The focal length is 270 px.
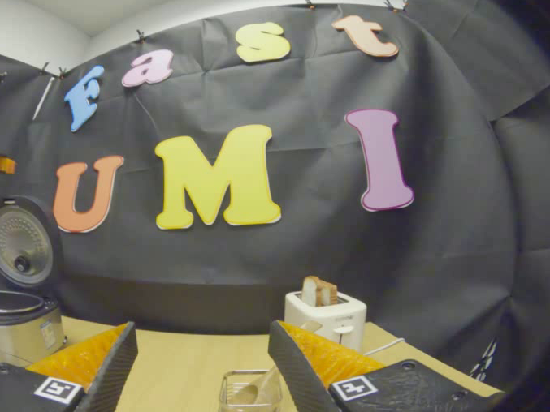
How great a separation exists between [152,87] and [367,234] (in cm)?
93.8

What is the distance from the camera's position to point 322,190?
0.71 metres

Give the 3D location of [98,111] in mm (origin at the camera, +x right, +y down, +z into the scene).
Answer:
(-694, -482, 884)

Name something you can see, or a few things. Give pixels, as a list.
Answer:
- wooden spoon (254,391)

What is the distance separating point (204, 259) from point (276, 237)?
20.7 centimetres

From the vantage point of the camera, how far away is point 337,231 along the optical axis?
68.6 centimetres

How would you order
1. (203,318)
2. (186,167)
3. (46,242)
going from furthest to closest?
(186,167)
(203,318)
(46,242)

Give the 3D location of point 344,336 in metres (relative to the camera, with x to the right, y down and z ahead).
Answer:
(0.135, 0.241, 0.401)

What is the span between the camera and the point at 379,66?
75.6cm

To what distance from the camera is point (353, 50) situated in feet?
2.58

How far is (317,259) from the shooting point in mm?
680

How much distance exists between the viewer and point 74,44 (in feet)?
3.85

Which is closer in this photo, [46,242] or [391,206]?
[46,242]

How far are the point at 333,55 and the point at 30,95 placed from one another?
1453 mm

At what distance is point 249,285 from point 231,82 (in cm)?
74.0

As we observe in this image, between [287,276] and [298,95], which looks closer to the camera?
[287,276]

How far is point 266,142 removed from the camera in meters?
0.76

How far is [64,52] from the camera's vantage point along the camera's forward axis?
3.587 ft
